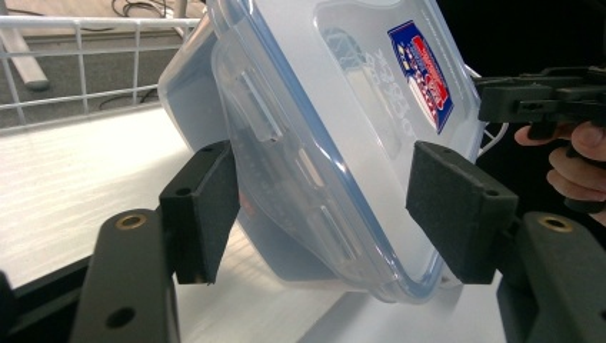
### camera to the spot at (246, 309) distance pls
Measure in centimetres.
approx. 31.2 centimetres

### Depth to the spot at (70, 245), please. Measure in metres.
approx. 0.297 metres

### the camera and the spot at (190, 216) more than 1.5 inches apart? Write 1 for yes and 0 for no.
1

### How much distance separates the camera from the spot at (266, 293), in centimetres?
approx. 33.1 centimetres

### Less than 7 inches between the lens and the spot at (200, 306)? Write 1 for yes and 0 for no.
0

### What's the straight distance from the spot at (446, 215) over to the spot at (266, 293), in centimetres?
approx. 28.0 centimetres

